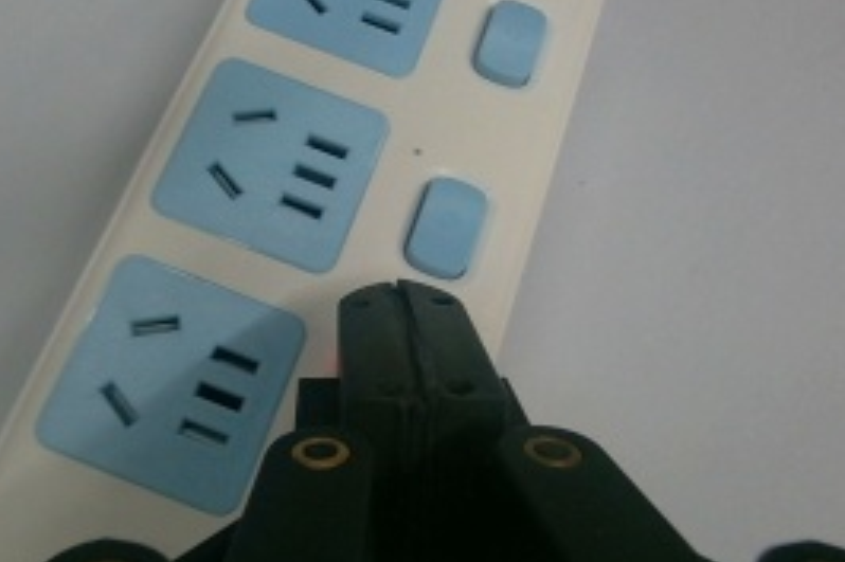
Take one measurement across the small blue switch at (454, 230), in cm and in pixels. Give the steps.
Physical size ≈ 1.1 cm
Edge pixels: (418, 218), (475, 238)
Apparent size = √((475 - 418)² + (238 - 218)²) = 60 px
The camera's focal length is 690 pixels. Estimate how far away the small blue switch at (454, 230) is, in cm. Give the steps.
Depth = focal length · physical size / apparent size = 690 · 1.1 / 60 = 12.7 cm
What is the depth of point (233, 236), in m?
0.120
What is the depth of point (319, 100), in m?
0.129
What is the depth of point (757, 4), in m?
0.180
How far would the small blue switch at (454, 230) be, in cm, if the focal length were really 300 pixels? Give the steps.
Depth = focal length · physical size / apparent size = 300 · 1.1 / 60 = 5.5 cm
